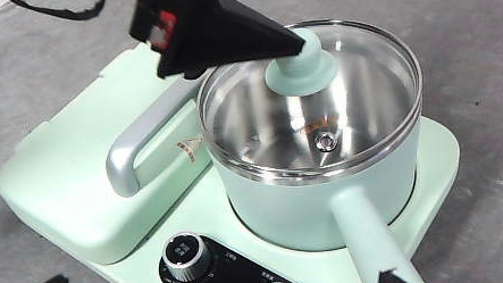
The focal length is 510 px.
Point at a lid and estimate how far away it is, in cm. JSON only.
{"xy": [310, 117], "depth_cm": 35.7}
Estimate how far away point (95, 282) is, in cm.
47.8
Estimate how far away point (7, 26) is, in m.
0.86
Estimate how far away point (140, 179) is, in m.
0.41
